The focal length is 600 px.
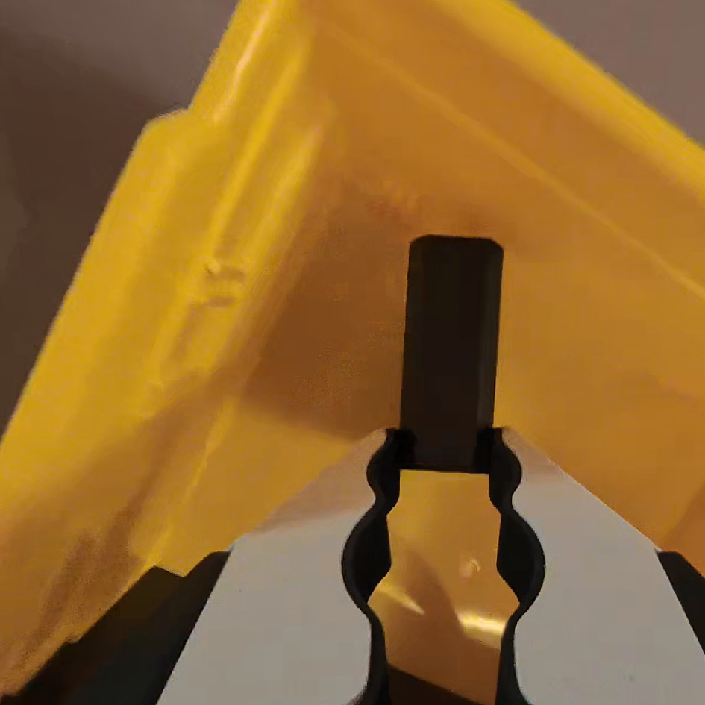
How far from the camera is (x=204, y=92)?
0.307 feet

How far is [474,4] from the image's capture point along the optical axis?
3.32 inches

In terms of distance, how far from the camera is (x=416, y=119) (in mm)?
120

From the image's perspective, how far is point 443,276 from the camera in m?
0.142

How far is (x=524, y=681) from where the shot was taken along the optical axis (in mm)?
66

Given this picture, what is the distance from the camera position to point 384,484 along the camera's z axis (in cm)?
12.4

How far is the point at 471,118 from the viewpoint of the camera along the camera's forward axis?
0.353ft

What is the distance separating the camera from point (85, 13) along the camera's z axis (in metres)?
0.187

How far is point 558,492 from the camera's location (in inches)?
4.05
